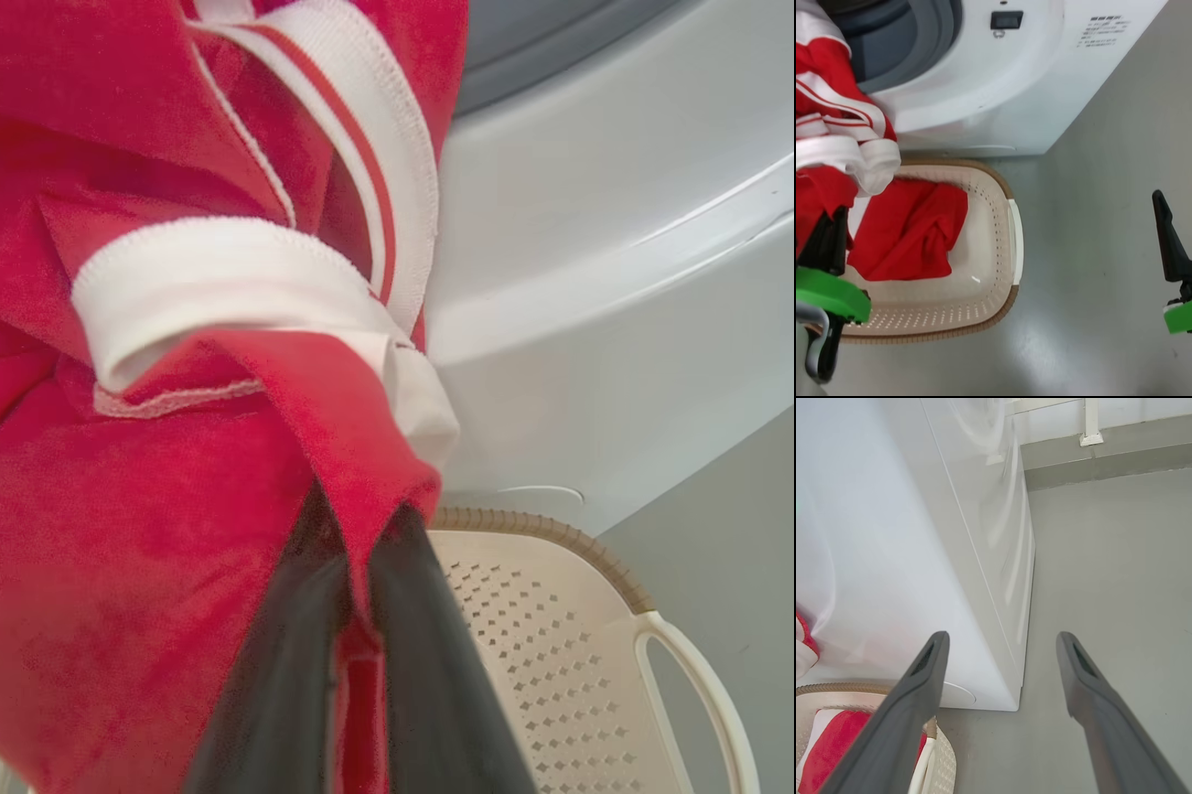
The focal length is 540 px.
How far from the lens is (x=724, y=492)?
0.552 meters

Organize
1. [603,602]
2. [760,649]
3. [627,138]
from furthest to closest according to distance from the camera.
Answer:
[760,649], [603,602], [627,138]

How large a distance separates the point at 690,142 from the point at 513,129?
0.054 meters

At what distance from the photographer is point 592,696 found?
0.299 metres

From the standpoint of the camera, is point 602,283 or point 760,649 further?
point 760,649

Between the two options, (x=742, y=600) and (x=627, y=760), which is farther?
(x=742, y=600)

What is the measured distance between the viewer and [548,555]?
29.3 cm

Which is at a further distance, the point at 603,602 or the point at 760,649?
the point at 760,649

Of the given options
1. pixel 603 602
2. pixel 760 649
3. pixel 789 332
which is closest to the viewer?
pixel 789 332

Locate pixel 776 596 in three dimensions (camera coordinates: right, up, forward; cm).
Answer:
(33.8, -17.9, 50.0)

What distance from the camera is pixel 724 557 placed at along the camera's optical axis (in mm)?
508

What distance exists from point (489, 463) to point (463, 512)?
1.27 inches

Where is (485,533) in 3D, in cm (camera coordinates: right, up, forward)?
(4.8, -7.4, 29.8)

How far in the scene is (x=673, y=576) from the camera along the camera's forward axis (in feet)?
1.582

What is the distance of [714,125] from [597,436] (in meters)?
0.159

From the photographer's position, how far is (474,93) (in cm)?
13.3

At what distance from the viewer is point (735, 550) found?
51.6 cm

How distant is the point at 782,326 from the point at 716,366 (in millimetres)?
28

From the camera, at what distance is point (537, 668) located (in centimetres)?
33.0

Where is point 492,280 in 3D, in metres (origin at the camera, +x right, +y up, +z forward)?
(0.033, 0.041, 0.190)

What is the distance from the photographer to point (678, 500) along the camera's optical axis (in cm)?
52.8

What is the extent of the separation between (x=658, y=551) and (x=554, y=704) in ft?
0.738
